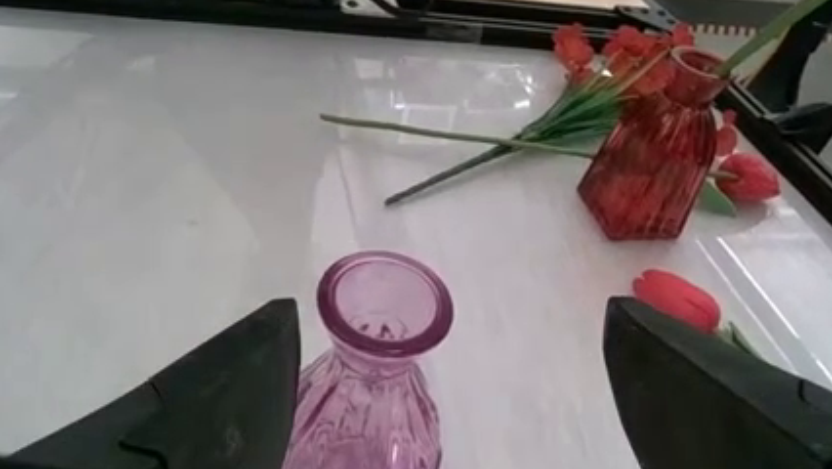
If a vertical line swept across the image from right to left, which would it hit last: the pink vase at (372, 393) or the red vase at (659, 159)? the pink vase
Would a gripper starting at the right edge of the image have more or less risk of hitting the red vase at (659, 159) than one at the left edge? more
